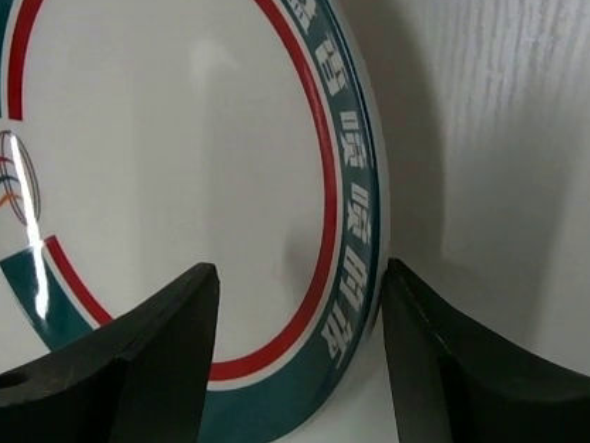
Relative to the camera, is the surface at (273, 60) nearer than the surface at (180, 347)? Answer yes or no. no
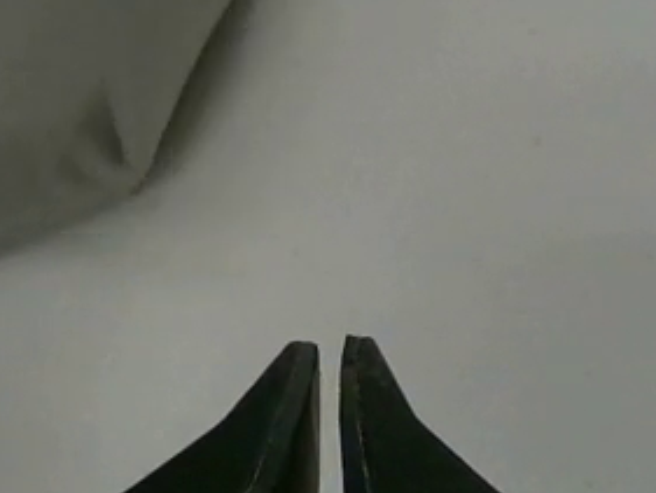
Relative to the camera, is the surface at (183, 288) nearer than the surface at (50, 29)? Answer yes or no. yes
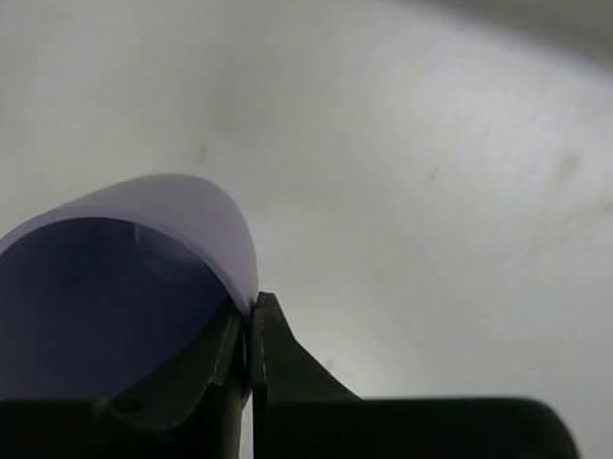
Relative to the camera, is the surface at (169, 330) nearer than the surface at (144, 119)? Answer yes or no. yes
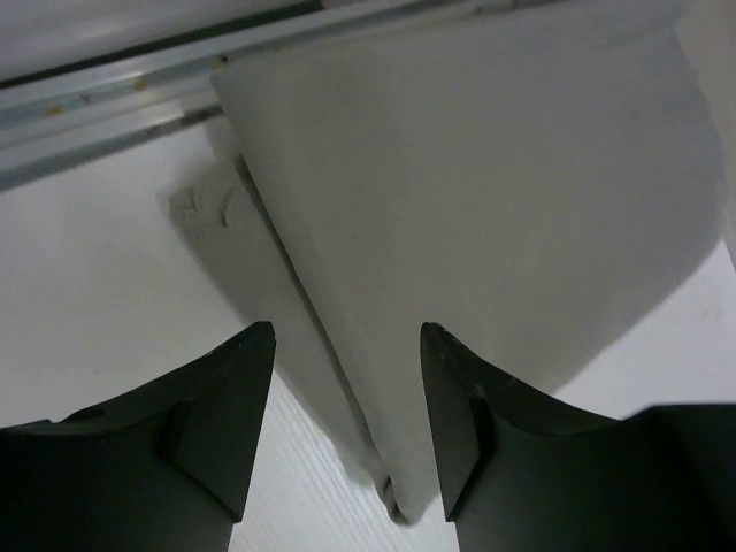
Relative to the camera, is the surface at (441, 163) nearer than the surface at (620, 252)? Answer yes or no. yes
